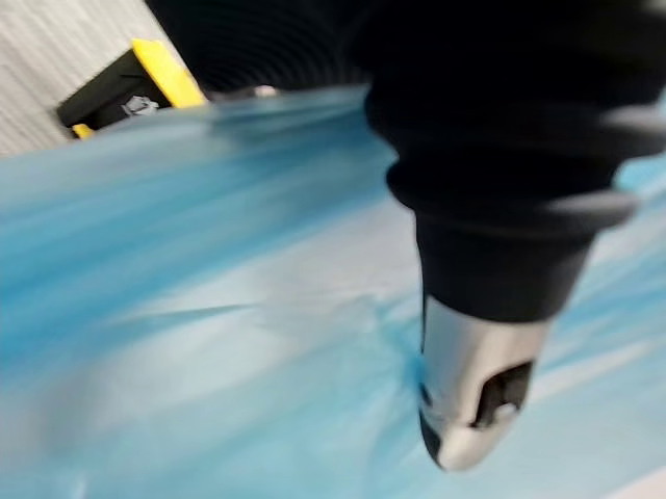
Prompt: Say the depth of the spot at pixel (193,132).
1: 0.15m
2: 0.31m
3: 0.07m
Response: 3: 0.07m

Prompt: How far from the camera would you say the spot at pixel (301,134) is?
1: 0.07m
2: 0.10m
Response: 1: 0.07m

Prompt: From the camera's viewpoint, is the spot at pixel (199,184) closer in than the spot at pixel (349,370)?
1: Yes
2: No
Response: 1: Yes

